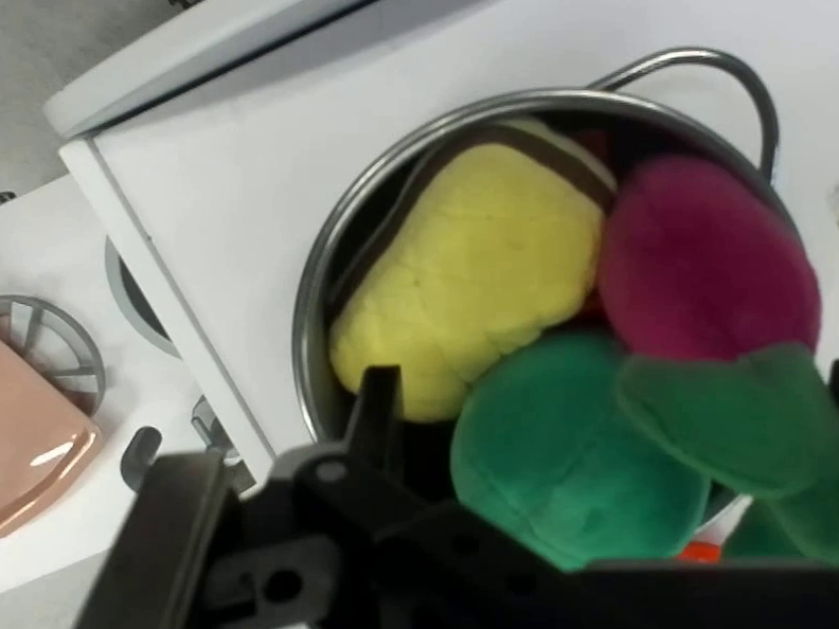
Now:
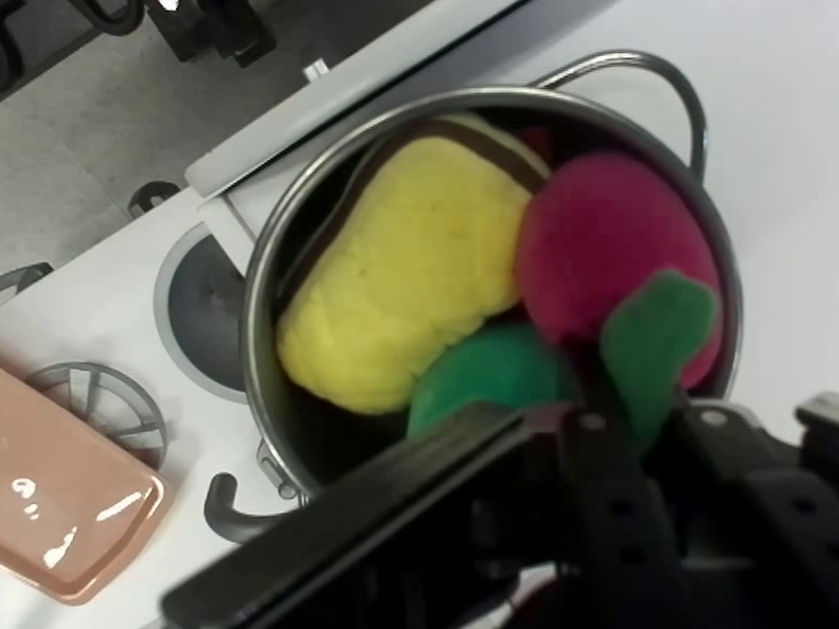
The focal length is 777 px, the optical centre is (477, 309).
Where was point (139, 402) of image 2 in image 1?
[80, 345]
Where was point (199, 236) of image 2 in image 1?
hidden
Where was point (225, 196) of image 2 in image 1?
[91, 141]
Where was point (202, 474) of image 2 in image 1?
[133, 426]
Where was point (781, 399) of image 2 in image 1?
hidden
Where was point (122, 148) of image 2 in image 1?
hidden
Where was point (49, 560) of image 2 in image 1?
out of view
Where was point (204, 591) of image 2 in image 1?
on the gripper
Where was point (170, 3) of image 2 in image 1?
out of view
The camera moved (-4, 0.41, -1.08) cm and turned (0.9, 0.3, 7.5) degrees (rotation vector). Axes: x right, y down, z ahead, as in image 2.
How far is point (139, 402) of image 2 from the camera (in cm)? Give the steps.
Match in image 1: (80, 345)
Lens distortion: small
Corrected for the turn = (80, 345) rotated by (-0.9, -0.3, -7.5) degrees = (83, 409)
Parallax in x = 83 - 139 = -56 px
Pixels from centre = 83 - 477 = -394 px
Depth = (focal length × move right - pixels from centre × move ahead) / parallax = (777 × (-4) - (-394) × (-1.08)) / (-56) = (-3108 - 425.52) / (-56) = -3533.52 / (-56) = 63.1 cm
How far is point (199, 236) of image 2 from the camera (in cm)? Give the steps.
Match in image 1: hidden, so can't triangulate
Estimated depth ≈ 60.2 cm
